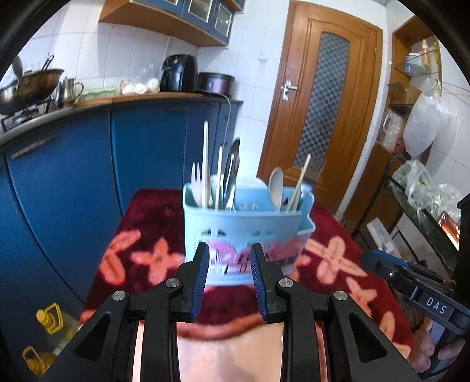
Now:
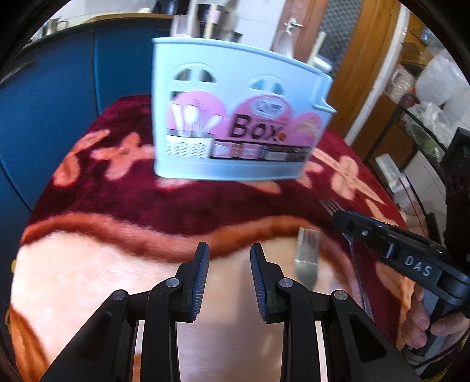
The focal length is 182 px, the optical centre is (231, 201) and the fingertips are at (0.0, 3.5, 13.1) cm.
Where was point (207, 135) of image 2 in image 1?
[222, 263]
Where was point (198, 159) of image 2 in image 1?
[217, 275]
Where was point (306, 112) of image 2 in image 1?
[291, 240]
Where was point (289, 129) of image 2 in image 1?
[279, 252]
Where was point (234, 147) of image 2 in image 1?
[240, 266]
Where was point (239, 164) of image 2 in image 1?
[244, 275]
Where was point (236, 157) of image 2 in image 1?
[242, 271]
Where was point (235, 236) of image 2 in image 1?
[243, 324]
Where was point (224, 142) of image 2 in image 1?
[233, 265]
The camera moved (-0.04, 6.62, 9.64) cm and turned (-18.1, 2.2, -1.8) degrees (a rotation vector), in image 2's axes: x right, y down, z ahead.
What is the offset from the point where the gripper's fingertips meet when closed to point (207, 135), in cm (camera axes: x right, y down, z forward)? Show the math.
Match in image 1: (222, 263)
Lens distortion: too large to triangulate
Depth ≈ 15.6 cm
Right of the camera ≈ -2.2 cm
Down from the camera ≈ -5.9 cm
Offset = (right, down, depth) - fingertips = (-2.2, -5.9, 15.6) - (0.0, 3.5, 13.1) = (-2.2, -9.4, 2.5) cm
Between the fingers? no
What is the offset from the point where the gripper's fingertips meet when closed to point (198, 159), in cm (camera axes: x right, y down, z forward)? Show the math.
Match in image 1: (217, 275)
Lens distortion: too large to triangulate
Depth ≈ 17.6 cm
Right of the camera ≈ -3.3 cm
Down from the camera ≈ -4.2 cm
Offset = (right, down, depth) - fingertips = (-3.3, -4.2, 17.6) - (0.0, 3.5, 13.1) = (-3.3, -7.7, 4.5) cm
Between the fingers? no
